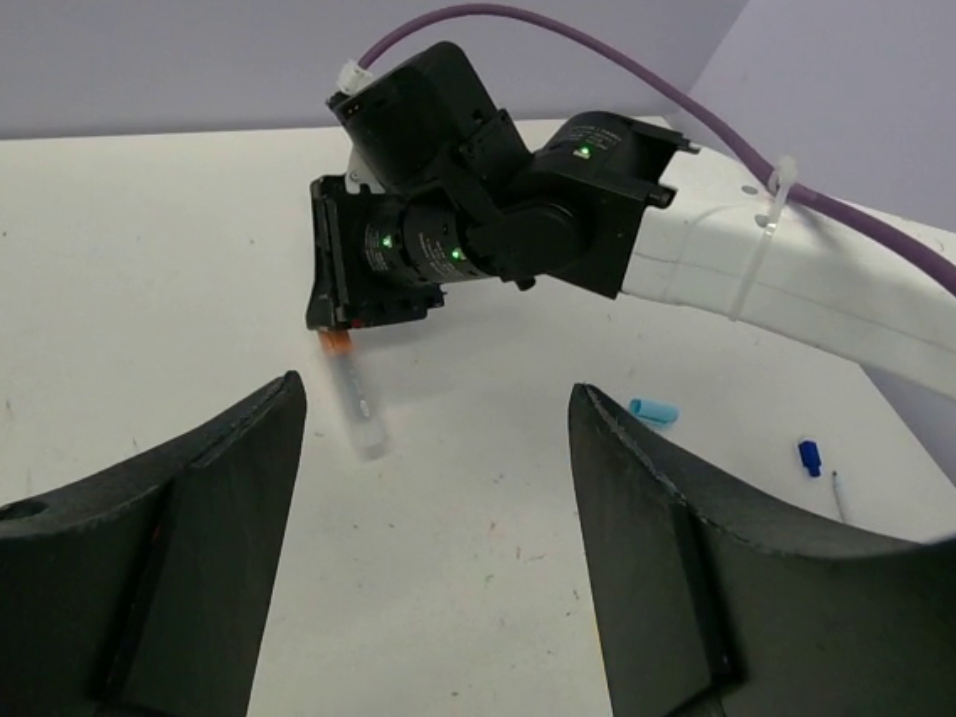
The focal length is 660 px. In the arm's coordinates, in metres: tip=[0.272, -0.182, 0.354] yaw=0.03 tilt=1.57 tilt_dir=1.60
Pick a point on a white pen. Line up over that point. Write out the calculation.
White pen: at (361, 411)
Going straight down, the gripper lands at: (282, 680)
Gap right in the picture ≈ 0.026 m
Gap up in the picture ≈ 0.191 m
Picture right, in the arm's axes = (cos(yaw), sin(yaw)) = (cos(0.03), sin(0.03)) = (1.000, 0.030)
Picture up, in the arm's axes = (-sin(yaw), cos(yaw)) = (-0.030, 1.000)
Move = gap right × picture right + gap up × picture up = 0.026 × (1.000, 0.030) + 0.191 × (-0.030, 1.000) = (0.020, 0.192) m
New position = tip + move = (0.272, -0.182) + (0.020, 0.192) = (0.292, 0.010) m
Distance to move = √(0.020² + 0.192²) = 0.193 m
Already lined up (within 0.02 m)? 0.193 ≥ 0.02, so no
